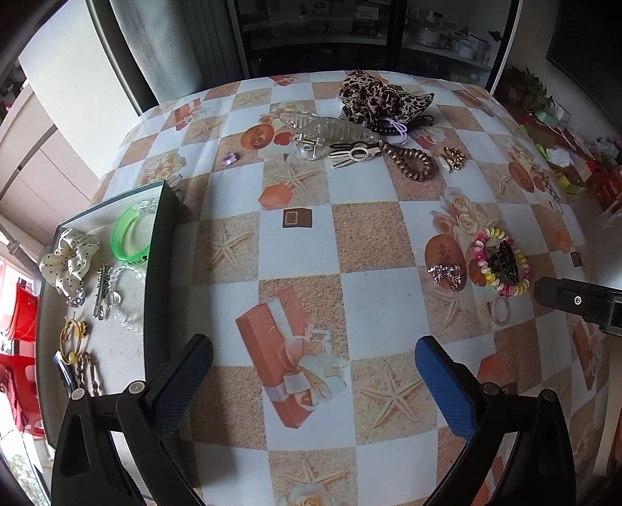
**How far apart are pixel (492, 199) and the leopard scrunchie located at (373, 96) in real space, point to point?**
about 6.9 inches

**distance camera the purple bead located at (230, 158)**
about 9.9 inches

**please estimate depth for the leopard scrunchie located at (373, 96)**
about 8.9 inches

**Checking: how far is the tray located at (159, 250) from my camera right now?**
about 7.1 inches

